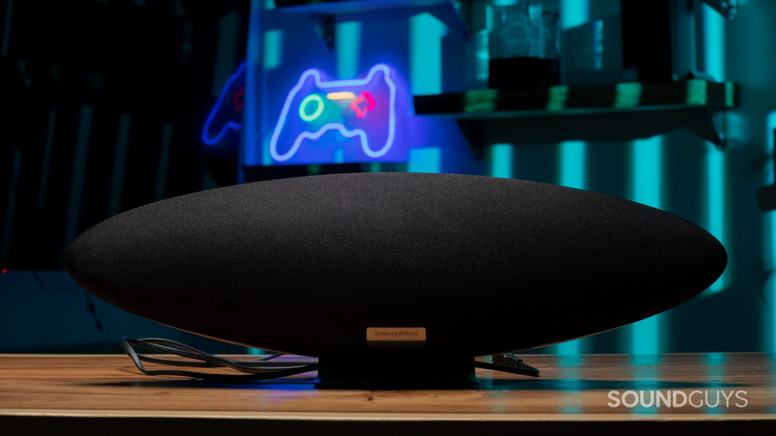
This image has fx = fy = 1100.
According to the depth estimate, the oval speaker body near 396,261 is 104 centimeters from the camera.
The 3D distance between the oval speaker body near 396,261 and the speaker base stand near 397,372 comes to 12 centimeters.
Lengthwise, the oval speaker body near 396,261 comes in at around 65 centimeters.
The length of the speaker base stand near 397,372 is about 16 centimeters.
